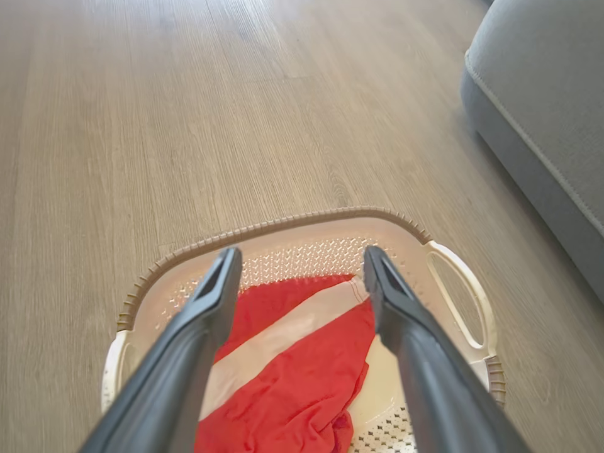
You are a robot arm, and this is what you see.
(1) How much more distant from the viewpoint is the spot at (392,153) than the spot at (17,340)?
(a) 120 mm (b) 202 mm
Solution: b
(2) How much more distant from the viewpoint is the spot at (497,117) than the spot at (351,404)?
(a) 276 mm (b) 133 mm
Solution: b
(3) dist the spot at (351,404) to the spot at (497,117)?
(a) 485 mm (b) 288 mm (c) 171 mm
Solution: a
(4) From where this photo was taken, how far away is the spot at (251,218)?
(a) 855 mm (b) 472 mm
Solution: b
